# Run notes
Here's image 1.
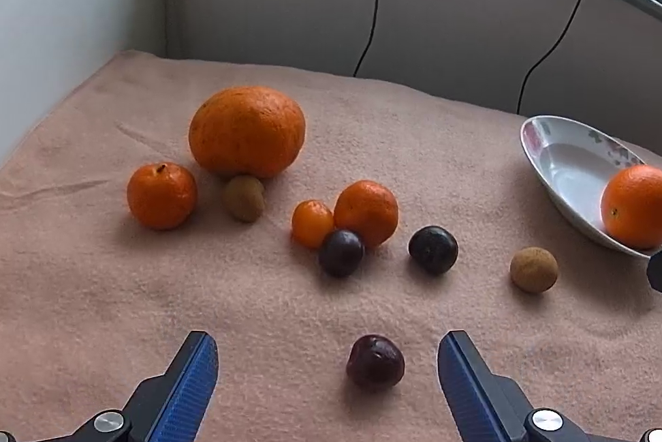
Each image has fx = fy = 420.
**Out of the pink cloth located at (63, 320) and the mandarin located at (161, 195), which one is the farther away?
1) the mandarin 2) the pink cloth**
1

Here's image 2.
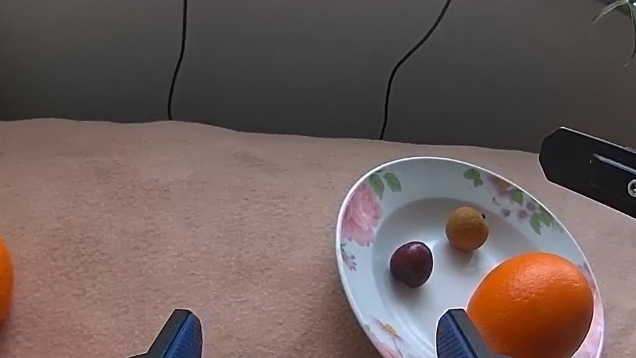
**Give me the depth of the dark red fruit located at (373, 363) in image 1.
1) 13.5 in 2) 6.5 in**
2

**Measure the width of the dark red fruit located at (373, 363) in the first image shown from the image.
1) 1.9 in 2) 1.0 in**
2

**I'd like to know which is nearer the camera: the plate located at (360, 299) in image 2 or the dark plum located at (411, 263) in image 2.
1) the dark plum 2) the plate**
2

